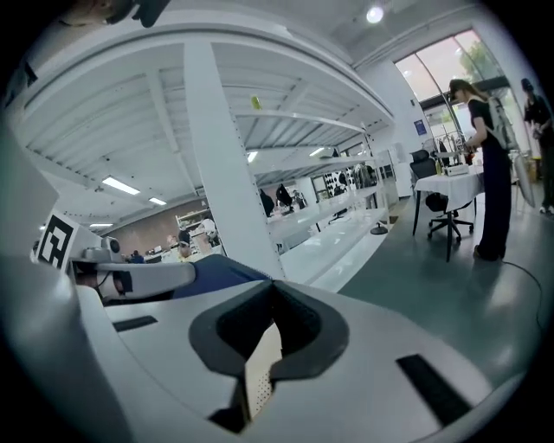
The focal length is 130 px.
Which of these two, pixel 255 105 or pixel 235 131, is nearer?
pixel 235 131

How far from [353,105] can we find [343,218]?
2727 mm

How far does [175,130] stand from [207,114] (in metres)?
1.931

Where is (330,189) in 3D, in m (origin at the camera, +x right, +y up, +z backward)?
(2.616, 1.352, -5.936)

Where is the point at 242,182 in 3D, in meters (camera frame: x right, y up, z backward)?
(-0.156, 0.162, -0.600)

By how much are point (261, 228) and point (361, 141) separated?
18.475 ft

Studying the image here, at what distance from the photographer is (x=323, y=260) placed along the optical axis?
105.8 centimetres

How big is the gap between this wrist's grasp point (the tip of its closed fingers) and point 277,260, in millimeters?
613

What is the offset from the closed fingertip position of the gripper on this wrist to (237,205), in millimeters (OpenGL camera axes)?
(-168, 107, -479)

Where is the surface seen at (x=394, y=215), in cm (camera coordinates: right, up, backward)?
(261.1, 4.7, -229.9)

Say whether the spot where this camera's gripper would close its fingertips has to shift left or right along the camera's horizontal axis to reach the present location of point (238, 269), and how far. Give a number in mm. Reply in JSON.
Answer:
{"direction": "left", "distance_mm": 123}

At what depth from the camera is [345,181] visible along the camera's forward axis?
6.700 ft

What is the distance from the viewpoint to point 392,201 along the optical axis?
3294 millimetres

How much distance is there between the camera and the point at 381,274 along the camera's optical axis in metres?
0.987

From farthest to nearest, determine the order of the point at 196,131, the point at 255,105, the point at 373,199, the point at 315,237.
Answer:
the point at 373,199, the point at 315,237, the point at 255,105, the point at 196,131

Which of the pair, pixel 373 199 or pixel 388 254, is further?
pixel 373 199

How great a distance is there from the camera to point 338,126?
4.001ft

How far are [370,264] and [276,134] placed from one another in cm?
168.3

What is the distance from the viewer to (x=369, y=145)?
5.103 ft

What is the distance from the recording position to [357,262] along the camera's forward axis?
1.607 meters

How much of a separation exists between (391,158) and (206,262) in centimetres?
520.5

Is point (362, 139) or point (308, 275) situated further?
point (362, 139)

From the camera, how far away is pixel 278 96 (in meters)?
1.673

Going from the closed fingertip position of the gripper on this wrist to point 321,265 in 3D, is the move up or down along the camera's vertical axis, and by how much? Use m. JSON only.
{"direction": "down", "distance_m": 0.338}

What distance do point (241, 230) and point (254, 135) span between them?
37.15 inches

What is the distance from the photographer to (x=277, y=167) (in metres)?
0.796

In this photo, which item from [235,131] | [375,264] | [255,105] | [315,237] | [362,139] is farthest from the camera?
[362,139]
